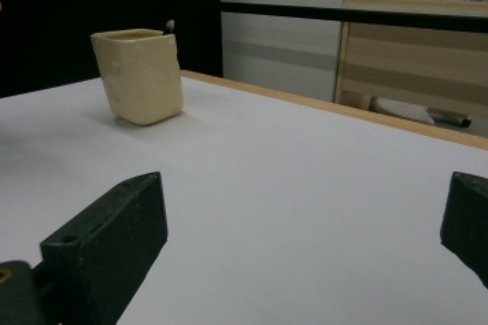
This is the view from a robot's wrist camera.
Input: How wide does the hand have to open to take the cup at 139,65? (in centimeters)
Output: 9.5
